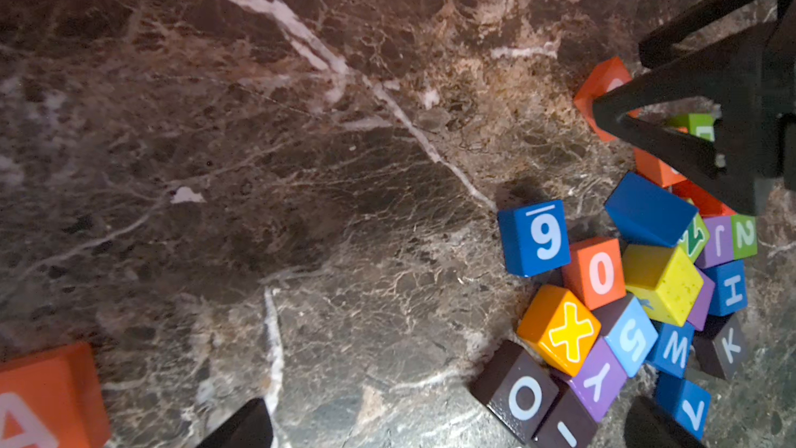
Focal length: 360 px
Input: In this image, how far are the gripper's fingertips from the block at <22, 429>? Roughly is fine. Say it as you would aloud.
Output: Twelve centimetres
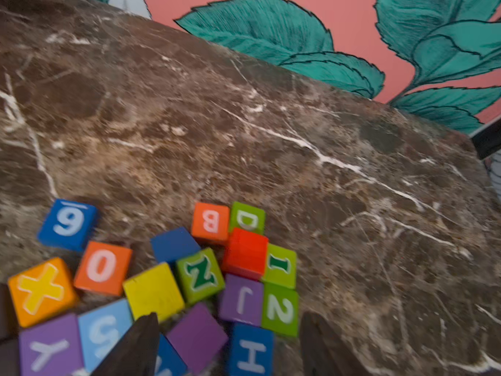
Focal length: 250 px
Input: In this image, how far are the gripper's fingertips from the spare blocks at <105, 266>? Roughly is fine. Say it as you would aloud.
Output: Eleven centimetres
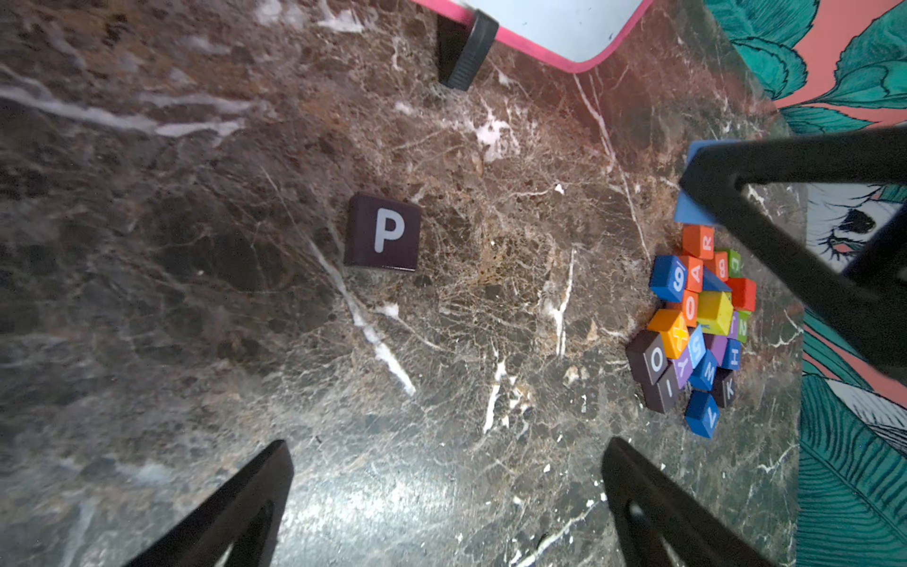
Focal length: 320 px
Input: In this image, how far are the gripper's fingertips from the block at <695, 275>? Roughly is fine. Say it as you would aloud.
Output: Thirty-one centimetres
